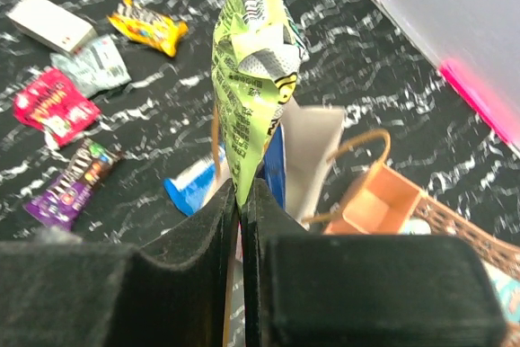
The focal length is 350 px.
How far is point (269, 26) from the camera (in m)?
0.109
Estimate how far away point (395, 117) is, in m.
0.546
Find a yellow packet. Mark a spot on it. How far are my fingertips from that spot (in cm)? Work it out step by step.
Where the fingertips would meet: at (242, 184), depth ≈ 14.9 cm
Yellow packet: at (148, 28), depth ≈ 54.4 cm
Ahead = object depth − fingertip depth = 54.4 − 14.9 = 39.5 cm
Right of the fingertips ≈ -16.7 cm
Down from the fingertips ≈ -19.6 cm
Distance = √(ahead² + right² + down²) = √(39.5² + (-16.7)² + (-19.6)²) = 47.2 cm
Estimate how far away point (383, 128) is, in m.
0.537
